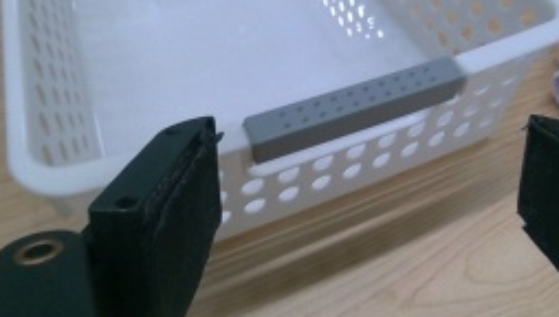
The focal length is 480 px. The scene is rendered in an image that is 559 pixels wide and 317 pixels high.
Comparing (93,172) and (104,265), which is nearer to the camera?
(104,265)

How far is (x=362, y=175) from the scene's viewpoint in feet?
0.71

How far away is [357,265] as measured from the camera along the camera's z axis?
20.9 centimetres

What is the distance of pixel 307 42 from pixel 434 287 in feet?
0.54

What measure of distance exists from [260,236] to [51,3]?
16.5 centimetres

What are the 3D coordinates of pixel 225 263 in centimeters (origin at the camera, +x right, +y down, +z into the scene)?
(-2.3, 4.4, 21.2)

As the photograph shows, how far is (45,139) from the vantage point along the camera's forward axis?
0.536ft

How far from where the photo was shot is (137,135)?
0.829ft

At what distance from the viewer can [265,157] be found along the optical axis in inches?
6.01

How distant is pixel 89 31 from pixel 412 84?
225mm

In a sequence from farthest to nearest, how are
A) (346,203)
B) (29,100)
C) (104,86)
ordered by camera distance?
(104,86), (346,203), (29,100)

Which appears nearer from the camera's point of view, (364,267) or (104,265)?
(104,265)

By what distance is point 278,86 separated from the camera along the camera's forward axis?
0.27 meters

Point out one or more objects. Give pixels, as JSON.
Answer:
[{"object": "white basket", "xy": [516, 23]}]

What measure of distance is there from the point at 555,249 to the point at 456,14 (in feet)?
0.62

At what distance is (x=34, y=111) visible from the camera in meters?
0.16

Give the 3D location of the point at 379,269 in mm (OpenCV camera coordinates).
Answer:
(43, 48, 207)

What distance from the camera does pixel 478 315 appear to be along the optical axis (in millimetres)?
194
